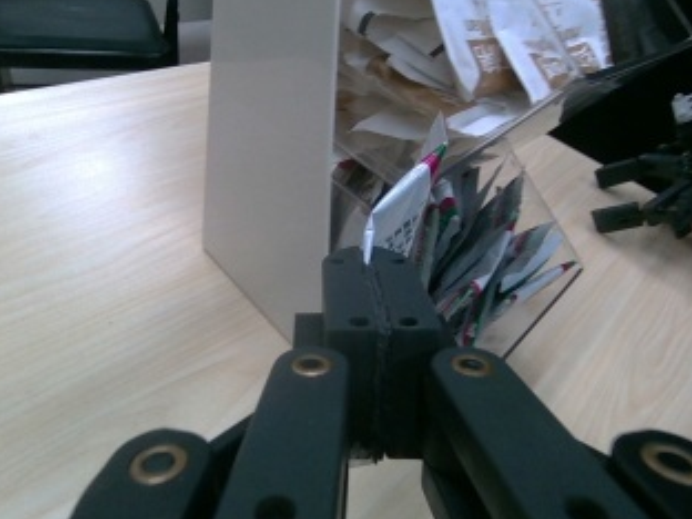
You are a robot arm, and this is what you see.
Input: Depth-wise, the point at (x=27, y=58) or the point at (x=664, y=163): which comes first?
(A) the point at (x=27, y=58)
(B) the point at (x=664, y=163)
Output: (B) the point at (x=664, y=163)
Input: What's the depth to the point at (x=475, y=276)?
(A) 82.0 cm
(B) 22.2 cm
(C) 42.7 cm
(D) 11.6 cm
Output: (B) 22.2 cm
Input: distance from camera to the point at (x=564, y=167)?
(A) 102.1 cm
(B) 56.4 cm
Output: (B) 56.4 cm
